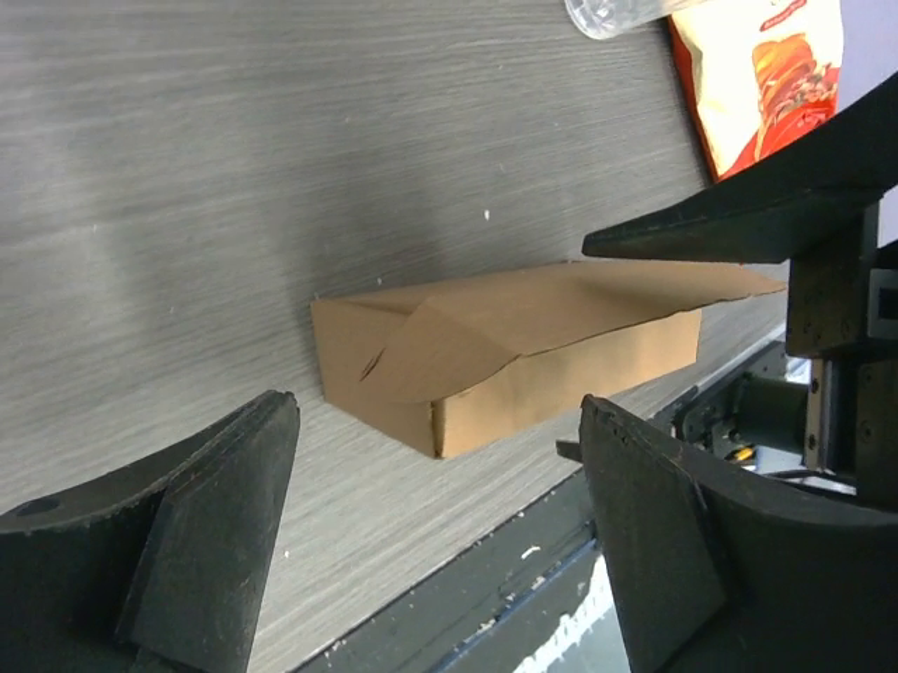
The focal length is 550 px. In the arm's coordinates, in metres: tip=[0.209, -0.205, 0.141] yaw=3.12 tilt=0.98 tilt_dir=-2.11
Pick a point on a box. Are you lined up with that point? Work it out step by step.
Box: at (451, 365)
Going straight down, the gripper lands at: (409, 399)
Offset right in the picture ≈ 0.010 m
Offset up in the picture ≈ 0.010 m
Picture right, in the arm's axes = (cos(yaw), sin(yaw)) = (cos(3.12), sin(3.12)) = (-1.000, 0.022)
Picture up, in the arm's axes = (-sin(yaw), cos(yaw)) = (-0.022, -1.000)
Move = offset right * picture right + offset up * picture up = 0.010 * (-1.000, 0.022) + 0.010 * (-0.022, -1.000) = (-0.010, -0.010) m
Target = tip + move = (0.209, -0.205) + (-0.010, -0.010) = (0.199, -0.215) m
Distance to move = sqrt((-0.010)^2 + (-0.010)^2) = 0.014 m
Lined up (within 0.02 m)? 0.014 < 0.02, so yes
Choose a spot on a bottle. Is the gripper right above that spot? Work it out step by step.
Bottle: at (599, 20)
Going straight down, the gripper lands at: (409, 399)
Offset right in the picture ≈ 0.198 m
Offset up in the picture ≈ 0.201 m
Picture right, in the arm's axes = (cos(yaw), sin(yaw)) = (cos(3.12), sin(3.12)) = (-1.000, 0.022)
Picture up, in the arm's axes = (-sin(yaw), cos(yaw)) = (-0.022, -1.000)
Move = offset right * picture right + offset up * picture up = 0.198 * (-1.000, 0.022) + 0.201 * (-0.022, -1.000) = (-0.202, -0.197) m
Target = tip + move = (0.209, -0.205) + (-0.202, -0.197) = (0.007, -0.402) m
Distance to move = sqrt((-0.202)^2 + (-0.197)^2) = 0.282 m
Lined up (within 0.02 m)? 0.282 >= 0.02, so no
